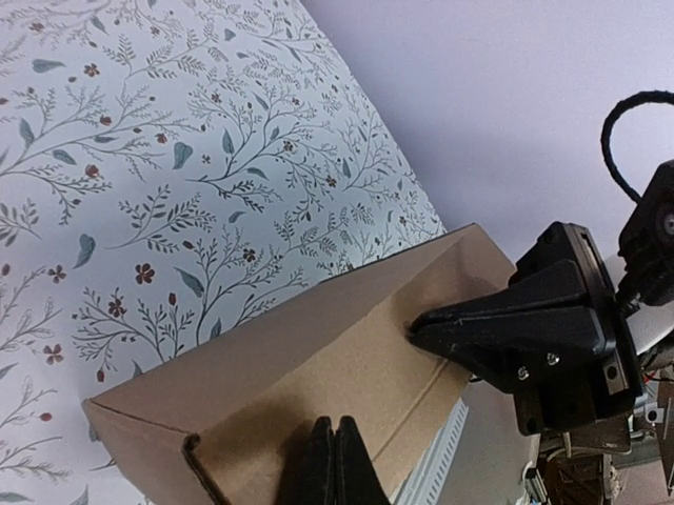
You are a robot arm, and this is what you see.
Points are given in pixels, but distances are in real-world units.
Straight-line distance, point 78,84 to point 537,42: 27.2 inches.
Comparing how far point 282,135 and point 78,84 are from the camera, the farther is point 282,135.
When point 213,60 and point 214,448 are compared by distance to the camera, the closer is point 214,448.
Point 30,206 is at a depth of 7.5 inches.
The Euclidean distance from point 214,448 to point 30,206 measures 9.2 inches.
